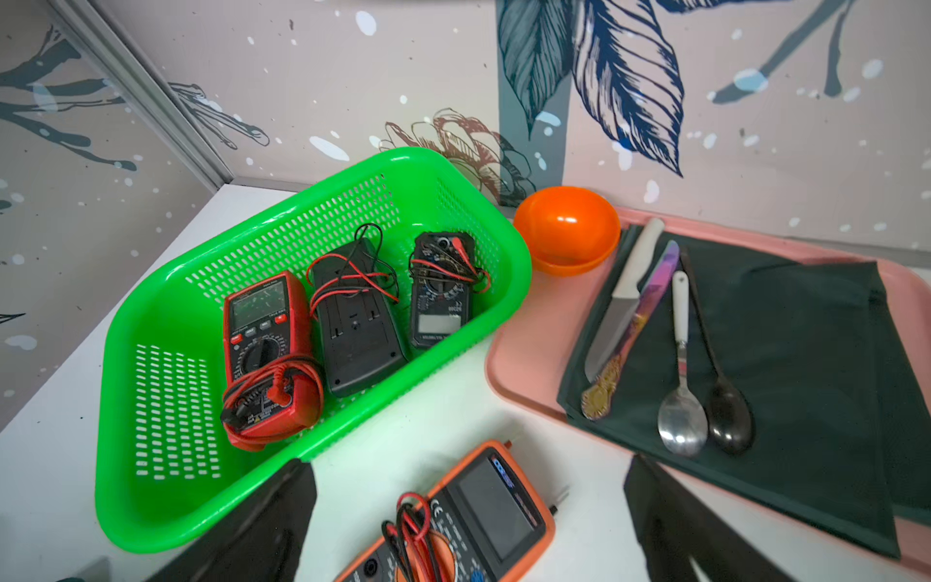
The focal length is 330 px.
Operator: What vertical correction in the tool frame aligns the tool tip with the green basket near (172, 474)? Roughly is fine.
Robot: Move 17 cm down.
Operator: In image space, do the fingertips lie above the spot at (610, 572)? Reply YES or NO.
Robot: YES.
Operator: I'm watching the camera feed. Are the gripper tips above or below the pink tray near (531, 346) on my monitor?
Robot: In the image, the gripper tips are below the pink tray near (531, 346).
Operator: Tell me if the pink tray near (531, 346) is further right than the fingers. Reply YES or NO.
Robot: YES
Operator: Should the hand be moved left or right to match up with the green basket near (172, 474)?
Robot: left
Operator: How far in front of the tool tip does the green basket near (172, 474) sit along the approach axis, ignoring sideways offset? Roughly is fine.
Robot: I'd say 12 cm.
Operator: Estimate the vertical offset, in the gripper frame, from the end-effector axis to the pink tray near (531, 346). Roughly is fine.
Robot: Move 12 cm down.
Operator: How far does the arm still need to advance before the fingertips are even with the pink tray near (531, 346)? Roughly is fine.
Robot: Around 22 cm to go.
